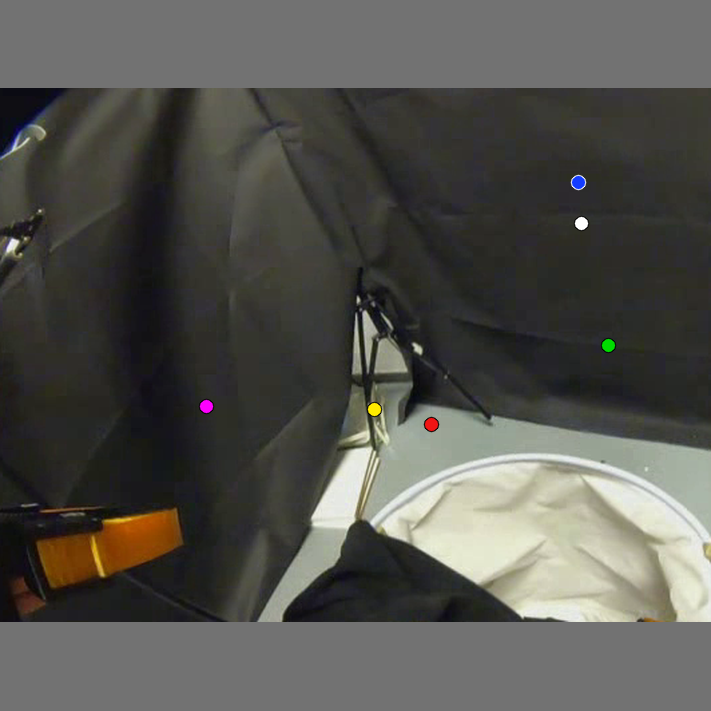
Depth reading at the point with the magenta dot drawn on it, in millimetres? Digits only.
1112
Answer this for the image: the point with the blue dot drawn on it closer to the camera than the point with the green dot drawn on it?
yes
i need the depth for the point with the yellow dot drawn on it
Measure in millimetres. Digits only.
1386
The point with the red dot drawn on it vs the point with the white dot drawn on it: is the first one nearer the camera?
no
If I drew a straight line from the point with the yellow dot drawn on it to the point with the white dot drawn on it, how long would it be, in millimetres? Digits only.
895
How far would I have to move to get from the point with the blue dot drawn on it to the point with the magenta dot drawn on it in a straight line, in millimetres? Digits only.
1051
